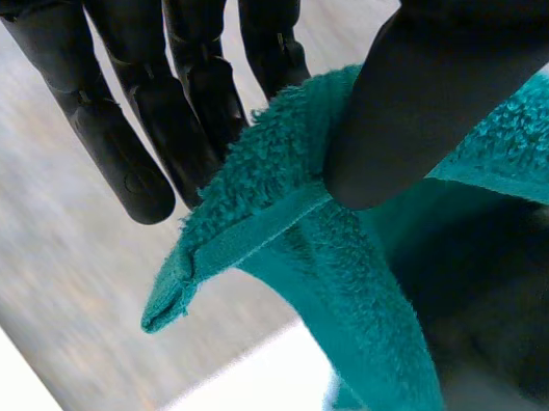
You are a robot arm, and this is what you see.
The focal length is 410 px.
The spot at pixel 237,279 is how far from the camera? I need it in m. 0.574 m
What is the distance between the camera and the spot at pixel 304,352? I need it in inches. 22.4 in
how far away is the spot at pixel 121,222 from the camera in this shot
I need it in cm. 53.5 cm
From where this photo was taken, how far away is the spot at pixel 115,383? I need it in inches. 21.2 in
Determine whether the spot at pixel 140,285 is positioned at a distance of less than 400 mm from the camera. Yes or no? no
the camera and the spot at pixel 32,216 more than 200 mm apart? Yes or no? yes
